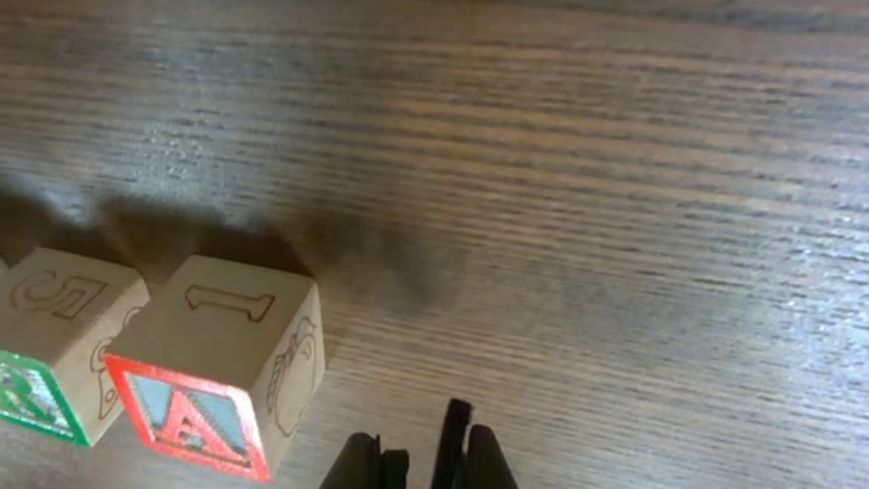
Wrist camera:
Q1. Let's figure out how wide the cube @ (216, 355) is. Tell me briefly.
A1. My estimate is 4.1 cm.

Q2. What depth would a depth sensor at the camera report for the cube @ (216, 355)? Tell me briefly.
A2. The camera is 9.8 cm from the cube @ (216, 355).

